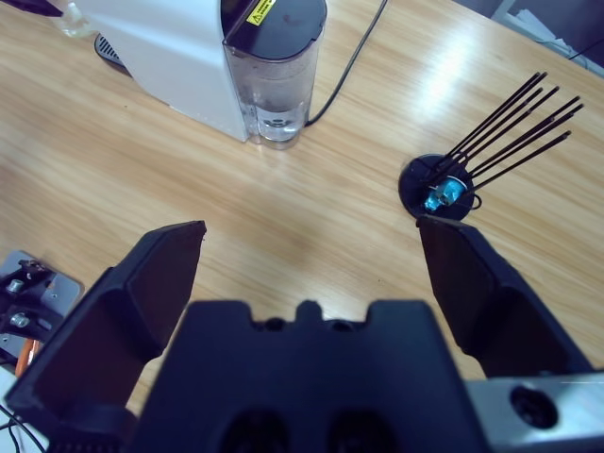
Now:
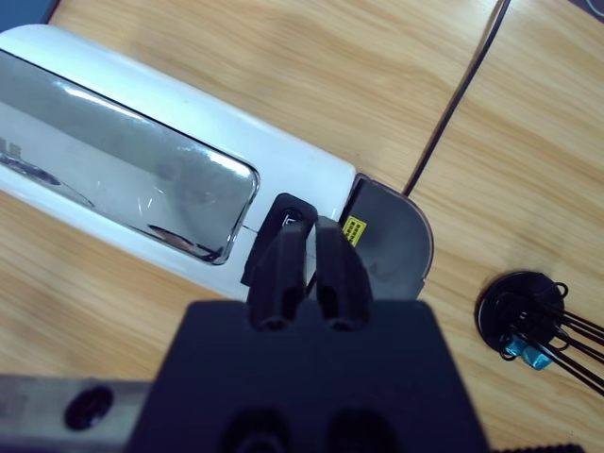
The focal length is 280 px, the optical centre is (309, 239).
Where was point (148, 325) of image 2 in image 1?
[96, 195]
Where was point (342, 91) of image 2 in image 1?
hidden
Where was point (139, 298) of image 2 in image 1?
[93, 170]
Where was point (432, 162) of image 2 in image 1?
[352, 76]
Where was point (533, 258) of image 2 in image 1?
[439, 147]
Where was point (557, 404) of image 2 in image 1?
hidden
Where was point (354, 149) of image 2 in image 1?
hidden
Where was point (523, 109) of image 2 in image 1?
[413, 48]
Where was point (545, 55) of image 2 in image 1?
[423, 19]
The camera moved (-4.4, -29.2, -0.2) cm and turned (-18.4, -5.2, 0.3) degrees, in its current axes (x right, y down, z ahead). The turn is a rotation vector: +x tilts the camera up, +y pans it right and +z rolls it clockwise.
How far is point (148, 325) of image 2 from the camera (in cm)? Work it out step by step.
Match in image 1: (96, 195)
Lens distortion: small
Corrected for the turn = (96, 195) rotated by (18.4, 5.2, -0.3) degrees = (114, 102)
Shift in y = 102 - 325 = -223 px
Pixels from centre = 102 - 239 = -137 px
Depth = (focal length * move down - pixels from centre * move ahead) / shift = (280 * (-29.2) - (-137) * (-0.2)) / (-223) = (-8176 - 27.4) / (-223) = -8203.4 / (-223) = 36.8 cm
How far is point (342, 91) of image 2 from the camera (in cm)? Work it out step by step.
Match in image 1: hidden, so can't triangulate
Estimated depth ≈ 32.5 cm
